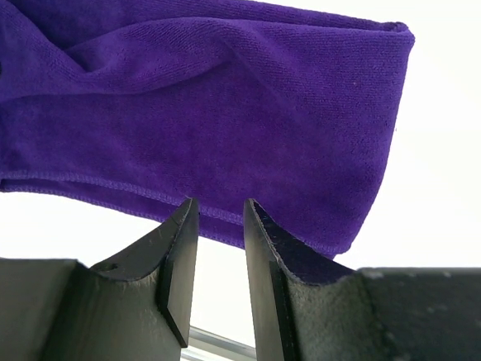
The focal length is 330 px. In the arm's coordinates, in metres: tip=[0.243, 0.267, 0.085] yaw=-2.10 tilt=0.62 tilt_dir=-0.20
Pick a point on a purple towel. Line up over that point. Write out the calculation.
Purple towel: at (140, 98)
Spot straight below the gripper: (242, 169)
Gap right in the picture ≈ -0.066 m
Gap up in the picture ≈ 0.043 m
Picture right, in the arm's axes = (cos(yaw), sin(yaw)) = (cos(-2.10), sin(-2.10)) = (-0.505, -0.863)
Picture up, in the arm's axes = (-sin(yaw), cos(yaw)) = (0.863, -0.505)
Move = gap right × picture right + gap up × picture up = -0.066 × (-0.505, -0.863) + 0.043 × (0.863, -0.505) = (0.070, 0.035) m
Target = tip + move = (0.243, 0.267) + (0.070, 0.035) = (0.313, 0.302) m
Distance to move = √(0.070² + 0.035²) = 0.078 m
Lined up to begin with (within 0.02 m)? 0.078 ≥ 0.02, so no
